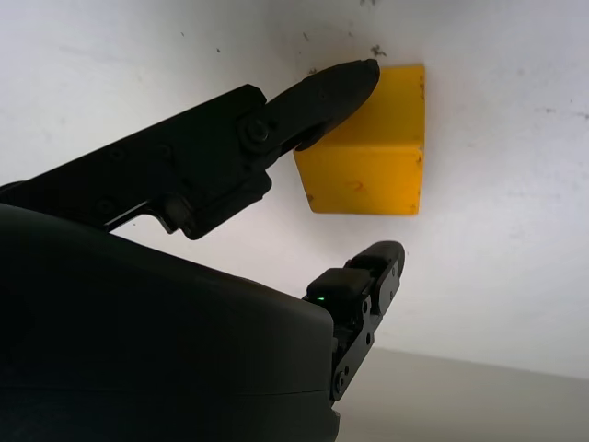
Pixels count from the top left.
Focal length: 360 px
Say how far point column 183, row 135 is from point column 213, row 28. (Unit: inches) A rough figure will do. About 4 inches, straight-line.
Point column 530, row 330 to point column 519, row 63, how far in inches? A rough figure will do. Straight line: 14 inches.
Say the depth of point column 213, row 28. (Unit: inches) A rough figure will do. Depth: 6 inches.
Point column 528, row 156 and point column 530, row 330: how much farther off is the second one in inches? A rough figure will do. The gap is 9 inches.
depth check: point column 183, row 135 beyond point column 13, row 131? Answer yes or no. no
If I'm looking through this camera, how far away is point column 236, row 148 in inches? A rough figure will do. It's about 3 inches away.
Camera distance of point column 519, row 63 in inches? A rough figure will do. The depth is 6 inches.
distance point column 13, row 131 and point column 528, row 156
(Unit: inches) A rough figure will do. Around 12 inches, point to point.
